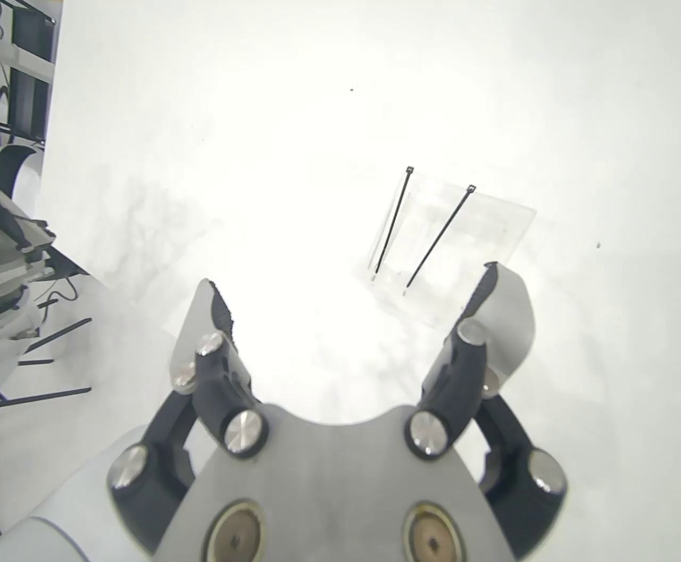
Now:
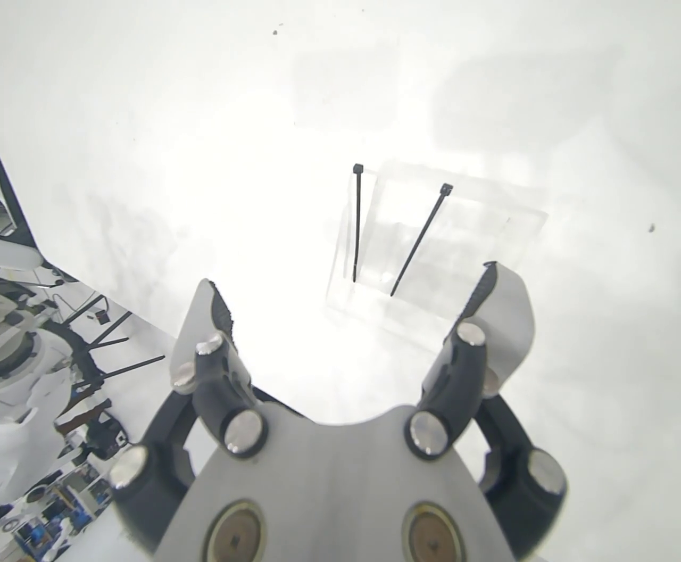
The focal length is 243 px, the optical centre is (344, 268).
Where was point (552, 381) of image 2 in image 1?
[539, 375]
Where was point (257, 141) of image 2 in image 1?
[317, 154]
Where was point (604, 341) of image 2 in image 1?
[577, 336]
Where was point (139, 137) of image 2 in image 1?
[209, 137]
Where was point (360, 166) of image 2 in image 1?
[412, 168]
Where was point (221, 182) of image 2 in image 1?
[274, 181]
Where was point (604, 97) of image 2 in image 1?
[566, 159]
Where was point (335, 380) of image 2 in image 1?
[336, 377]
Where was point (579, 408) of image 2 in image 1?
[562, 402]
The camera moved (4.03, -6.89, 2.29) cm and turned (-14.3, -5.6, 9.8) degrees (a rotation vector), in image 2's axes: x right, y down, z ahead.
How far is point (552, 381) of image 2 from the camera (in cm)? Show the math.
Match in image 1: (539, 375)
Lens distortion: small
Corrected for the turn = (539, 375) rotated by (14.3, 5.6, -9.8) degrees = (579, 278)
Disparity in y = 278 − 381 = -103 px
Pixels from centre = 278 − 268 = 10 px
Depth = (focal length × move down − pixels from centre × move ahead) / disparity = (243 × (-6.89) − 10 × 2.29) / (-103) = (-1674.27 − 22.9) / (-103) = -1697.17 / (-103) = 16.5 cm
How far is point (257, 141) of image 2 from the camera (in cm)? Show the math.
Match in image 1: (317, 154)
Lens distortion: small
Corrected for the turn = (317, 154) rotated by (14.3, 5.6, -9.8) degrees = (311, 76)
Disparity in y = 76 − 141 = -65 px
Pixels from centre = 76 − 268 = -192 px
Depth = (focal length × move down − pixels from centre × move ahead) / disparity = (243 × (-6.89) − (-192) × 2.29) / (-65) = (-1674.27 − (-439.68)) / (-65) = -1234.59 / (-65) = 19.0 cm
